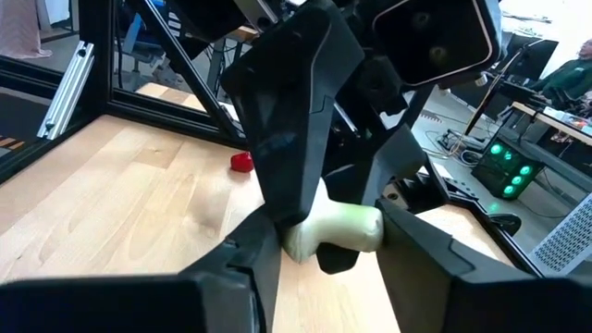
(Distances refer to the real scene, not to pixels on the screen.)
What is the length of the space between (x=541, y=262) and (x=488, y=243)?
140.8 centimetres

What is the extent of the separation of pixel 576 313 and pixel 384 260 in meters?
0.06

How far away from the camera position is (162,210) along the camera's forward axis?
1.137 feet

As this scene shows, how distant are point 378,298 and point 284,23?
12.52 inches

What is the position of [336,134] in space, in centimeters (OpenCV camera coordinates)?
(2.3, -1.8, 16.9)

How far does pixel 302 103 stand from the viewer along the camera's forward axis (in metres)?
0.10

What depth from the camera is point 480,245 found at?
499 mm

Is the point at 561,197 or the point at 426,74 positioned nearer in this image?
the point at 426,74

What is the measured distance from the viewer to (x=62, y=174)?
34.4cm

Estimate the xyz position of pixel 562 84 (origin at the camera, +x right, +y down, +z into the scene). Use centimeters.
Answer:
(288.7, -87.9, 320.1)

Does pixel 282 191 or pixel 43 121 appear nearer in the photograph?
pixel 282 191

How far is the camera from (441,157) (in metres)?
3.42

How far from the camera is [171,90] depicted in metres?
0.62

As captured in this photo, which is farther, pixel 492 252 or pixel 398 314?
pixel 492 252

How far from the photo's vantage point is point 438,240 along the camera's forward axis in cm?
7.4

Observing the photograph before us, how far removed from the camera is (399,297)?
3.28 inches

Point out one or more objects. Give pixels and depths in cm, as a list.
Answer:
- bench (111, 194): 34.1 cm

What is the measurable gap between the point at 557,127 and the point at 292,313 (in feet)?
11.84
